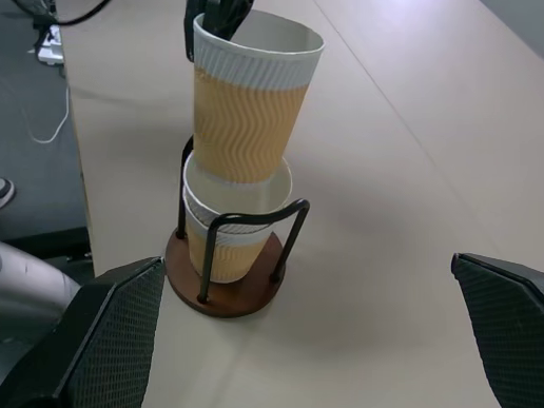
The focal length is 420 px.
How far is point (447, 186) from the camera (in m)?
0.490
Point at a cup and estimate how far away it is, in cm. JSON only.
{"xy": [252, 77], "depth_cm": 19.0}
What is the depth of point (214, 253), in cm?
29.2
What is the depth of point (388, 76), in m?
0.597
